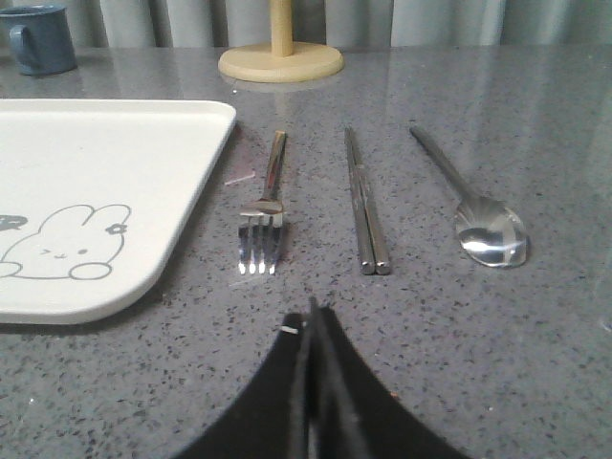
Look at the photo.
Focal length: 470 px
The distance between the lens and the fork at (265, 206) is 25.1 cm.
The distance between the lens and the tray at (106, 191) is 30.2 cm.
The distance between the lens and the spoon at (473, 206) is 26.7 cm.
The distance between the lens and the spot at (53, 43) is 53.9 cm.
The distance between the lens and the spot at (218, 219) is 27.4 cm.
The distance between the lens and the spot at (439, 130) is 38.4 cm.
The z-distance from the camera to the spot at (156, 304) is 21.3 cm.
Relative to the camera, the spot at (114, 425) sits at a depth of 16.3 cm.
